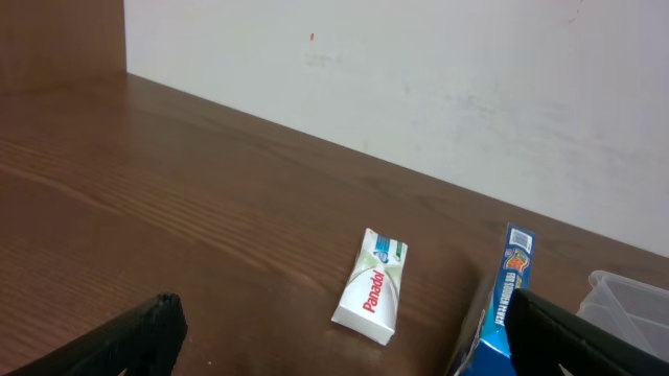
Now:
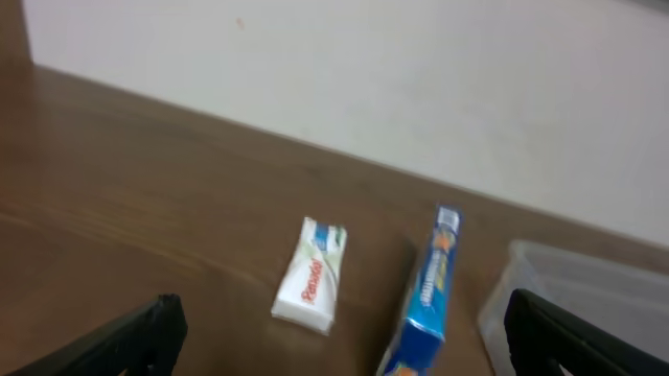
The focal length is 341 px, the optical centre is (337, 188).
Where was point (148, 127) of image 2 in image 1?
[221, 134]
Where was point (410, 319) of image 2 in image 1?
[483, 340]
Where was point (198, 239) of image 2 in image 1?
[264, 241]
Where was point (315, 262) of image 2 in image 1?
[376, 274]
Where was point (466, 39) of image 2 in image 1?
[541, 53]
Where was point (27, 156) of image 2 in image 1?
[121, 155]
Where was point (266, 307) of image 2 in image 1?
[326, 314]
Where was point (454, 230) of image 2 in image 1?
[528, 252]
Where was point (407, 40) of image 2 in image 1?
[476, 54]
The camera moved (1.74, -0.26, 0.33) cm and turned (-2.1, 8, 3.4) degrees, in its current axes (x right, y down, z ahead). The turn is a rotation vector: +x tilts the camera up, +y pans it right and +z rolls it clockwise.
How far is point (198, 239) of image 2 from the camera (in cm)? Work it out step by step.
Match in image 1: (264, 241)
Lens distortion: small
Corrected for the turn = (264, 241) rotated by (2.1, -8, -3.4) degrees = (216, 236)
Shift in x = 216 − 198 = 18 px
Pixels from centre = 216 − 337 = -121 px
Depth = (focal length × move right − pixels from centre × move ahead) ÷ shift = (341 × 1.74 − (-121) × 0.33) ÷ 18 = (593.34 − (-39.93)) ÷ 18 = 633.27 ÷ 18 = 35.2 cm
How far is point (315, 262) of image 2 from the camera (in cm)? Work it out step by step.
Match in image 1: (376, 274)
Lens distortion: small
Corrected for the turn = (376, 274) rotated by (2.1, -8, -3.4) degrees = (333, 259)
Shift in x = 333 − 315 = 18 px
Pixels from centre = 333 − 337 = -4 px
Depth = (focal length × move right − pixels from centre × move ahead) ÷ shift = (341 × 1.74 − (-4) × 0.33) ÷ 18 = (593.34 − (-1.32)) ÷ 18 = 594.66 ÷ 18 = 33.0 cm
